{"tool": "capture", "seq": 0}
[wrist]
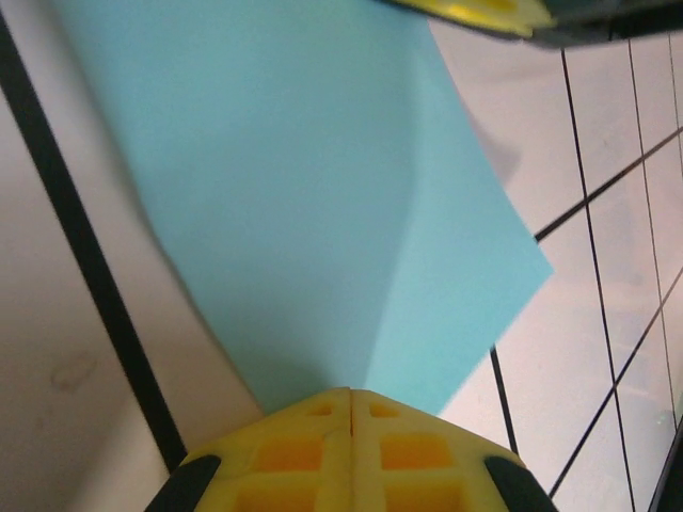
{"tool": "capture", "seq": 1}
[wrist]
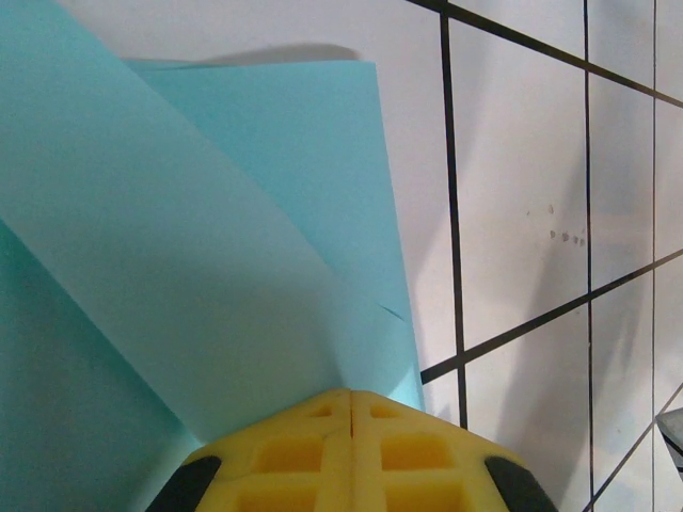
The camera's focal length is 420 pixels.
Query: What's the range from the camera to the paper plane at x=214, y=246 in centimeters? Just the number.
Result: 7.2
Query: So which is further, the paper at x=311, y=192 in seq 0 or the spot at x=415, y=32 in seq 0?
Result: spot at x=415, y=32 in seq 0
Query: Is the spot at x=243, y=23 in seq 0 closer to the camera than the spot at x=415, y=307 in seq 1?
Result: yes
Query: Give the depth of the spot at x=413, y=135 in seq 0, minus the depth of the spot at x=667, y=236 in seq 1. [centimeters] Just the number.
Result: -15.2
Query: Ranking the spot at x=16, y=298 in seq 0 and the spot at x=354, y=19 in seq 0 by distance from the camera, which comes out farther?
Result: spot at x=354, y=19 in seq 0
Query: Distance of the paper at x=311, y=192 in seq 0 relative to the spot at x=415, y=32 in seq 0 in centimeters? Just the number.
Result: 6.1
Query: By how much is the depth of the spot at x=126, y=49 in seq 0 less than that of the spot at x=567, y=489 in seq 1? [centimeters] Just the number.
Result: 11.1
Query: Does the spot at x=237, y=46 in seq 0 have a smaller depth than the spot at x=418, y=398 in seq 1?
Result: yes
